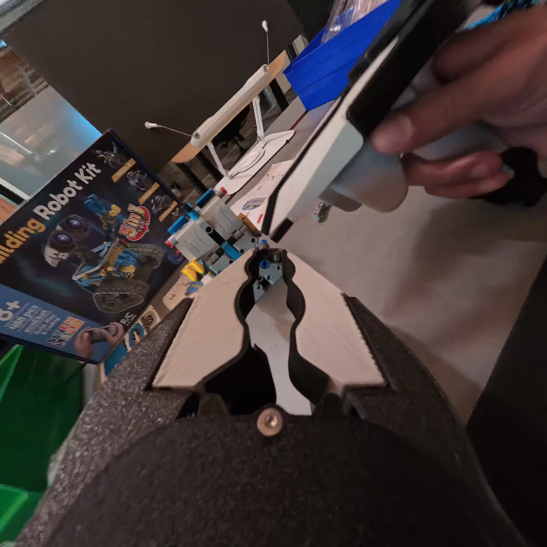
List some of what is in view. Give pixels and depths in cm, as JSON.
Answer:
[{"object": "white stand", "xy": [237, 103], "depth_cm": 44.5}, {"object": "kit box", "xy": [74, 237], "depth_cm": 34.7}, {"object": "blue bin", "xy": [319, 71], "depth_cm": 49.9}, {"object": "model", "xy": [206, 234], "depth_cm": 21.5}, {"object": "blue pin", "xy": [265, 263], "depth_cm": 15.1}]

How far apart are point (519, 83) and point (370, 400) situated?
0.149 metres

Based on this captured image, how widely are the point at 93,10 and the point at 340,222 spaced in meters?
0.549

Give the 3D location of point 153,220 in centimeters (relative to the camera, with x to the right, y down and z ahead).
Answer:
(-21.8, -9.6, 41.6)

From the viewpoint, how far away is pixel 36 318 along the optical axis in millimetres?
339

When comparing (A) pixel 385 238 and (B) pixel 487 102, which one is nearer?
(B) pixel 487 102

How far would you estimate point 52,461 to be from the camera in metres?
0.232

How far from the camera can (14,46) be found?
369 millimetres

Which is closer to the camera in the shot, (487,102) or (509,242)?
(487,102)

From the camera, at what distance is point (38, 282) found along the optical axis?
1.088 feet

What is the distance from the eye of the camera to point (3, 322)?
0.317 m

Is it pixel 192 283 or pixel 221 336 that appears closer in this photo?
pixel 221 336

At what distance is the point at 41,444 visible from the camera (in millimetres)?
259

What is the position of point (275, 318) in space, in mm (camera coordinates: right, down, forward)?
(2, 47, 239)

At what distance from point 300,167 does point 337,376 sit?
0.323ft

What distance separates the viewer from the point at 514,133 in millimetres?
132

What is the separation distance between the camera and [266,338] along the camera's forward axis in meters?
0.231

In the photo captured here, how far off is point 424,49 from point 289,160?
403 millimetres
